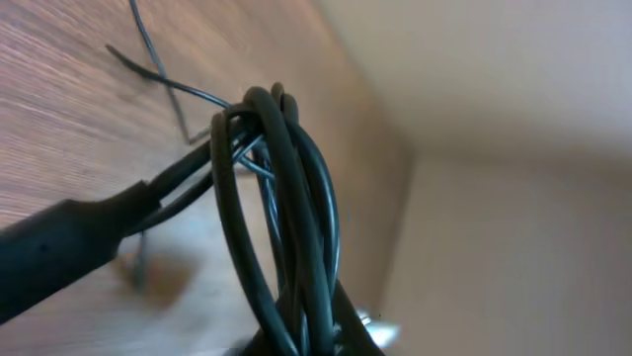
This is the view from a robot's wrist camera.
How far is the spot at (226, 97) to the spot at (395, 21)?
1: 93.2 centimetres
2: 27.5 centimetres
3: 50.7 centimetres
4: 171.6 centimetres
2
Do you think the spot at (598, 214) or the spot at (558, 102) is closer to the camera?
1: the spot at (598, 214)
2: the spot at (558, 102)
2
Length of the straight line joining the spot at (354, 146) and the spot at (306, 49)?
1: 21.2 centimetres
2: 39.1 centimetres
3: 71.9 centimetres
1
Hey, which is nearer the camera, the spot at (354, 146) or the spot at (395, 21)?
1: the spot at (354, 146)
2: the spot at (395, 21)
2
